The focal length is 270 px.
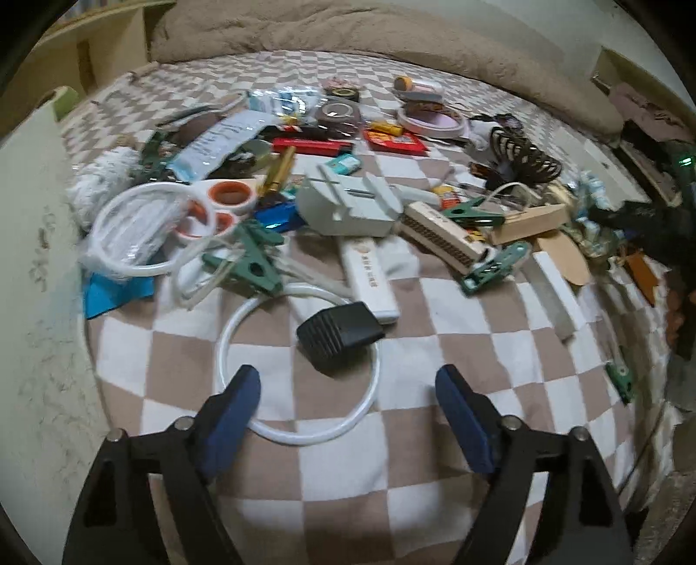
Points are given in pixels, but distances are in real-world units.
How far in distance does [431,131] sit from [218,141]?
0.752 feet

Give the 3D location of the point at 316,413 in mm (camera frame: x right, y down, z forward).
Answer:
(-13, 53, 114)

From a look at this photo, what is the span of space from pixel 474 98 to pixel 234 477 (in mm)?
738

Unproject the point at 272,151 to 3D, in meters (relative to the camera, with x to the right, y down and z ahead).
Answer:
(-0.071, -0.145, 0.229)

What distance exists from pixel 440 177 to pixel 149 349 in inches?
10.26

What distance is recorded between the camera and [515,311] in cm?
15.5

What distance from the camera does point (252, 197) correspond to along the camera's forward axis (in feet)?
0.538

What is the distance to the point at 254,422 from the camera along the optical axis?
10.7 cm

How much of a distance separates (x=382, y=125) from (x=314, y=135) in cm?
8.3

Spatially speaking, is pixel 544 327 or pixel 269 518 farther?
pixel 544 327

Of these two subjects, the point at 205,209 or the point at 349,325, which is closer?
the point at 349,325

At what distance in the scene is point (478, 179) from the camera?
0.232 m

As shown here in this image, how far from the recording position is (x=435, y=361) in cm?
13.3

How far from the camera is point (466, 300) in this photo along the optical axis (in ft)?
0.507

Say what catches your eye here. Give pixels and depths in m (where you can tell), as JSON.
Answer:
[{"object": "grey-white block", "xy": [348, 204], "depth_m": 0.141}, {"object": "red lighter", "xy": [311, 146], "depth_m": 0.219}, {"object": "white wall", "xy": [39, 261]}, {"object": "black ribbed plug", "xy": [339, 337], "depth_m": 0.115}, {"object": "white ring", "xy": [300, 370]}]

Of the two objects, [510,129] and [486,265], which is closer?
[486,265]

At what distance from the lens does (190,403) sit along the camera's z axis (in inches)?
4.13

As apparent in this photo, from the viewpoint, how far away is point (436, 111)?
0.939 feet
